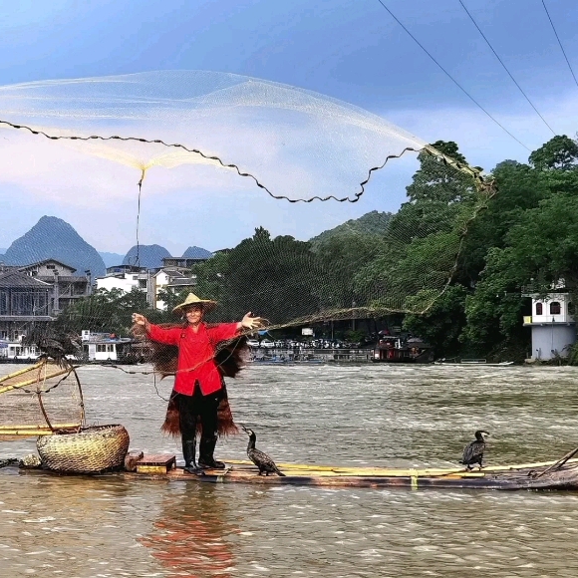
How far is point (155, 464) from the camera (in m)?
8.84
